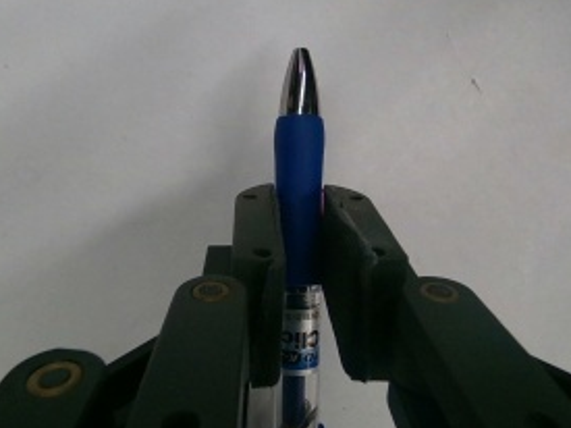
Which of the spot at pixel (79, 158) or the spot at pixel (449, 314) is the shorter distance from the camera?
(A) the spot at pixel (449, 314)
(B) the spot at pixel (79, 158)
A
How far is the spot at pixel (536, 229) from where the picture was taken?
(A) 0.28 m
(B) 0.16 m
B
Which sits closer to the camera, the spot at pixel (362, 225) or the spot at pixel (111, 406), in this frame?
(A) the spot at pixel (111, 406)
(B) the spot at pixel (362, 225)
A
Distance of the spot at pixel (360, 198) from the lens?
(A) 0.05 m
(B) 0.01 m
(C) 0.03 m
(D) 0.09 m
D
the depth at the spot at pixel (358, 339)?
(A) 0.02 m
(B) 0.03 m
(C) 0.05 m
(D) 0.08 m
D
